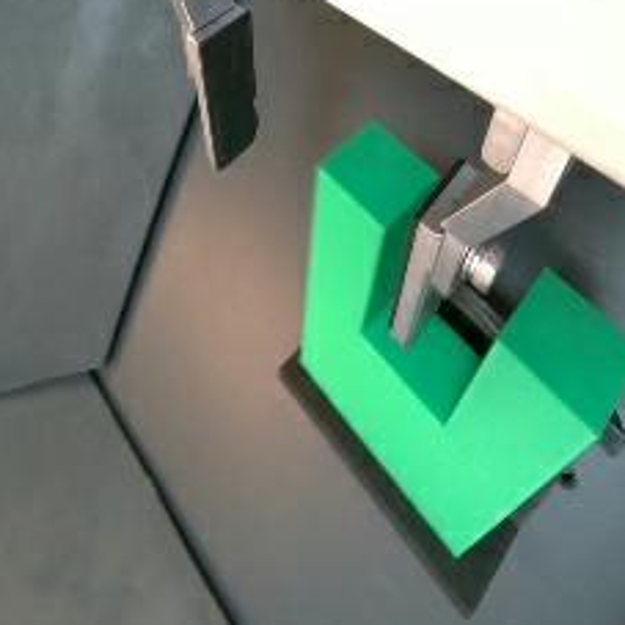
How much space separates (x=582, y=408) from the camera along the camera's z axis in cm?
11.4

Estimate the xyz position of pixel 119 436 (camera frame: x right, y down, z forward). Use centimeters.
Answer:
(-15.7, 7.6, 34.0)

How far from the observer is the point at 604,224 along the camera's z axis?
187mm

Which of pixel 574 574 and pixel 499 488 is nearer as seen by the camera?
pixel 499 488

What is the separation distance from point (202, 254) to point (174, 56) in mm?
99

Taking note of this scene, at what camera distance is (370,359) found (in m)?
0.17

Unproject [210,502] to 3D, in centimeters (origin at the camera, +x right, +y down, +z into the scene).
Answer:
(-7.3, 10.2, 30.4)

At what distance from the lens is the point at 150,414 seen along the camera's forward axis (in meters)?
0.33

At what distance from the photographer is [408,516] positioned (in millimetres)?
198

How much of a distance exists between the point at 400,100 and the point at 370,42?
0.102ft

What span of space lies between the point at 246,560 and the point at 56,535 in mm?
147

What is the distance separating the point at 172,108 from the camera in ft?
0.94

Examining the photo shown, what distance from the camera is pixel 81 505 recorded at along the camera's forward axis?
317 millimetres

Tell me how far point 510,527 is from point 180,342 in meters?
0.23

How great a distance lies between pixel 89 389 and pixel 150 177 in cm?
15.2

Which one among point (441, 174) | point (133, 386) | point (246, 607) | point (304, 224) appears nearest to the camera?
point (441, 174)

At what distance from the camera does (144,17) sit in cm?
26.5

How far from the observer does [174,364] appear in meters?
0.32

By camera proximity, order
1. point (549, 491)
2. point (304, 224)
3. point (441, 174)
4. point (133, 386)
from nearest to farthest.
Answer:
point (549, 491), point (441, 174), point (304, 224), point (133, 386)

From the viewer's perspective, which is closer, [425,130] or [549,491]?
[549,491]

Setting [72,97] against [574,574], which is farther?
[72,97]

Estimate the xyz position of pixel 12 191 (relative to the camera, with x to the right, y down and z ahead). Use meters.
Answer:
(-0.213, -0.064, 0.290)

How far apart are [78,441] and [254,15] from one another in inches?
10.90
